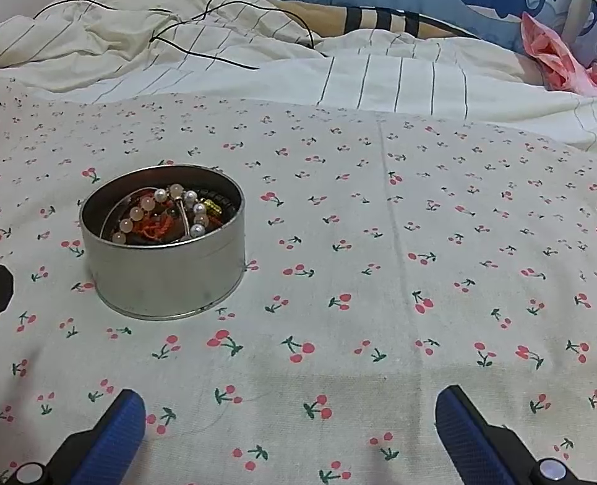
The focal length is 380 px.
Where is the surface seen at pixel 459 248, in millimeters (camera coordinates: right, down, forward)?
(111, 2, 247)

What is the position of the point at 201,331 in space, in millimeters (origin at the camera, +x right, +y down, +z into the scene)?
(-49, 45, 186)

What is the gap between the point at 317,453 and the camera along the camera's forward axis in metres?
0.135

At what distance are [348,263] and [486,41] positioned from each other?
978mm

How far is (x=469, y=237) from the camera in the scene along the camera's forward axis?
0.258 m

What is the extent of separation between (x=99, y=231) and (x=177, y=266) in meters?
0.066

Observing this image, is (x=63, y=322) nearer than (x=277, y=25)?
Yes

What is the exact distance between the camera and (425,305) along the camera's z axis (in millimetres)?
199

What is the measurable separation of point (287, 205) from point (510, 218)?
185 millimetres

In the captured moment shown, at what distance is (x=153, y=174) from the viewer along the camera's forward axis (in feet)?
0.814

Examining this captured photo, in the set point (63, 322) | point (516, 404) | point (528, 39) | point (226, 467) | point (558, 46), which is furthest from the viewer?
point (528, 39)

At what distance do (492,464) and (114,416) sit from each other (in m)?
0.095

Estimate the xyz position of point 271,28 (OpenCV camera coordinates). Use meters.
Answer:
(-0.061, -0.517, 0.809)

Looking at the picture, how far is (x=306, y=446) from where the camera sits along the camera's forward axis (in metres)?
0.138

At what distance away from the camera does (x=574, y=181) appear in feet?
1.125

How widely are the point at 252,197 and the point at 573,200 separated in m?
0.320

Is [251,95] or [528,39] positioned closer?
[251,95]

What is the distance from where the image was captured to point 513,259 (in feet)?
0.774

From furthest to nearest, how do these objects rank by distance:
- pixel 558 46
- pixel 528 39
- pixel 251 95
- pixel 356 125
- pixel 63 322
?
pixel 528 39 > pixel 558 46 > pixel 251 95 > pixel 356 125 > pixel 63 322

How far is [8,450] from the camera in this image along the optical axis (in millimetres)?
115

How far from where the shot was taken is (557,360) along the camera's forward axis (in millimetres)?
164

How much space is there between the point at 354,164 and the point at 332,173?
30mm

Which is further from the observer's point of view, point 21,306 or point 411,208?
point 411,208
